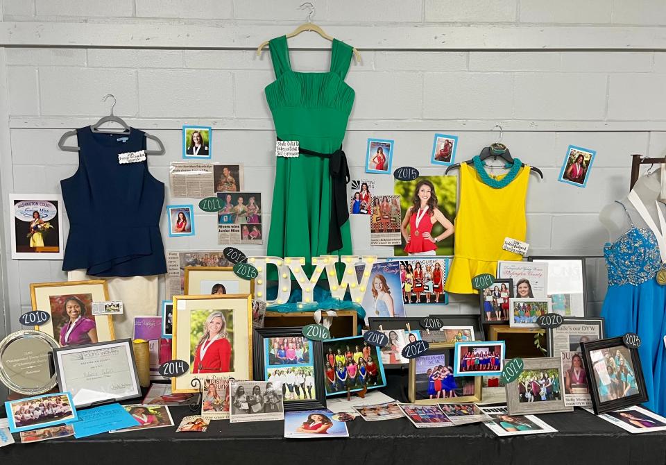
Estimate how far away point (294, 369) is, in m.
1.626
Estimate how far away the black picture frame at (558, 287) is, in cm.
198.3
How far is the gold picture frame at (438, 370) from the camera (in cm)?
161.9
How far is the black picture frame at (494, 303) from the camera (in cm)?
187.6
